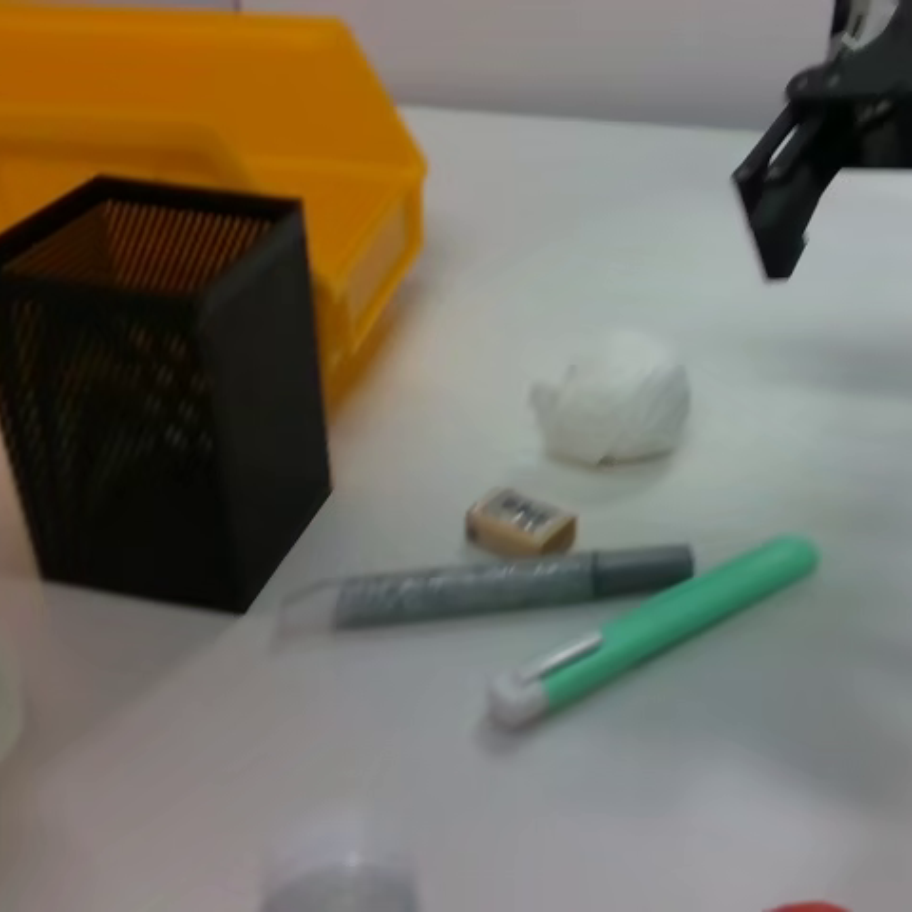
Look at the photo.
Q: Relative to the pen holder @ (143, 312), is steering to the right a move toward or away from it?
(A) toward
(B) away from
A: B
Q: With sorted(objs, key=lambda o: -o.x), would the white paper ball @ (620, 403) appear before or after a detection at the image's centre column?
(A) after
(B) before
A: B
